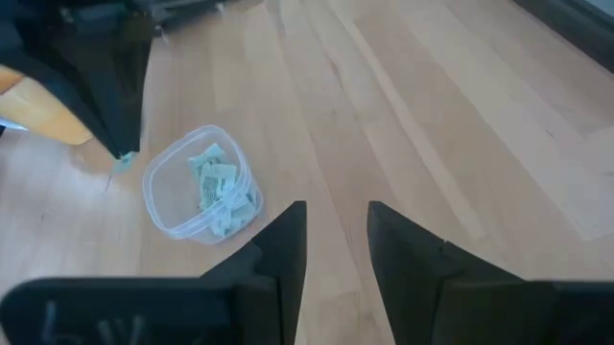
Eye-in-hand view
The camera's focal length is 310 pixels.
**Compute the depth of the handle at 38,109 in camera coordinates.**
35.1 centimetres, roughly.

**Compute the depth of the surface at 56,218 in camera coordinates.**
35.6 centimetres, roughly.

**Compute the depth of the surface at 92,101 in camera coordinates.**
17.5 centimetres, roughly.

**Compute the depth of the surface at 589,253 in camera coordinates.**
18.9 centimetres, roughly.

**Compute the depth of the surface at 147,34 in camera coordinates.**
18.7 centimetres, roughly.

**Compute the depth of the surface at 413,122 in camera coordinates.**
27.9 centimetres, roughly.

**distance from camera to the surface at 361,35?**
Looks like 36.4 centimetres.

